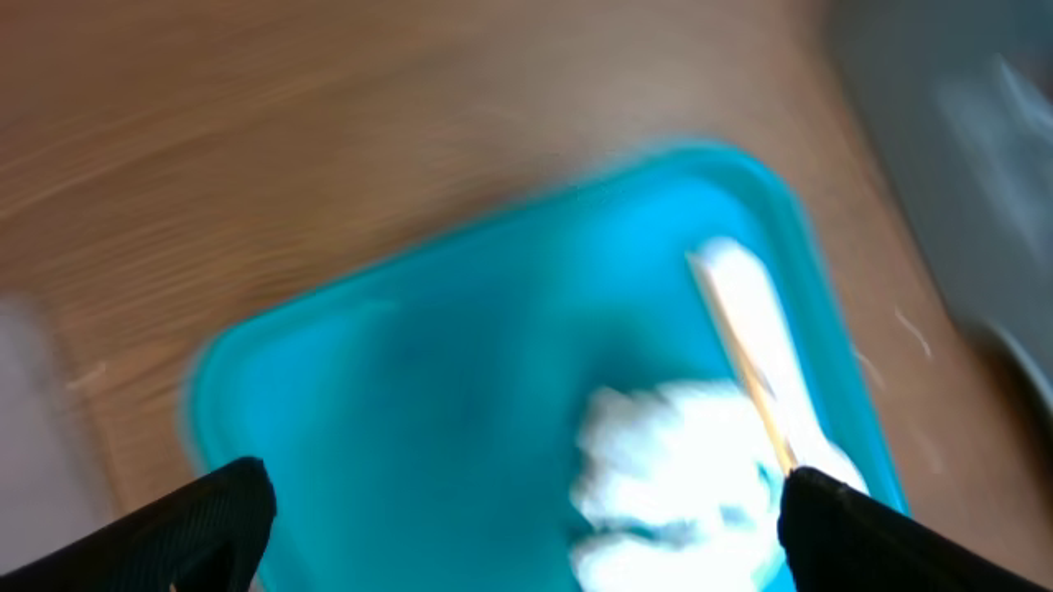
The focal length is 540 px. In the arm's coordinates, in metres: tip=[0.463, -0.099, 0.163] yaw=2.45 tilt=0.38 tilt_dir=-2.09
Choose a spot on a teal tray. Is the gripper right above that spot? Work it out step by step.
Teal tray: at (403, 385)
Where the gripper would land: (549, 340)
Error right in the picture ≈ -0.072 m
Error up in the picture ≈ -0.024 m
Picture right, in the arm's axes = (cos(yaw), sin(yaw)) = (cos(2.45), sin(2.45)) = (-0.770, 0.638)
Picture up, in the arm's axes = (-sin(yaw), cos(yaw)) = (-0.638, -0.770)
Move = error right × picture right + error up × picture up = -0.072 × (-0.770, 0.638) + (-0.024) × (-0.638, -0.770) = (0.071, -0.027) m
Goal = tip + move = (0.463, -0.099) + (0.071, -0.027) = (0.534, -0.126) m
Length of the move = √(0.071² + (-0.027)²) = 0.076 m
Lined up (within 0.02 m)? 0.076 ≥ 0.02, so no
